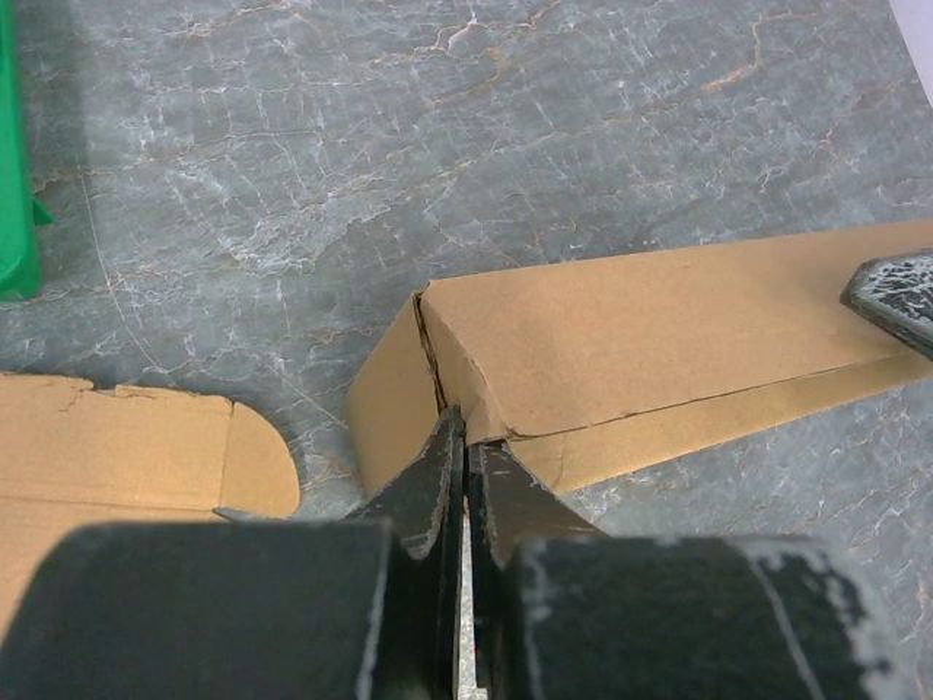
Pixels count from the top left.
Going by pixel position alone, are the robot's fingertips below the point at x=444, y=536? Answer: no
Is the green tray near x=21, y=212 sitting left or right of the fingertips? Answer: left
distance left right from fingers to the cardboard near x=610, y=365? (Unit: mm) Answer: 35 right
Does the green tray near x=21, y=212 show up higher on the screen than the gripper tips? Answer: yes
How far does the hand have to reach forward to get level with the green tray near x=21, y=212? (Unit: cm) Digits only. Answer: 11.4
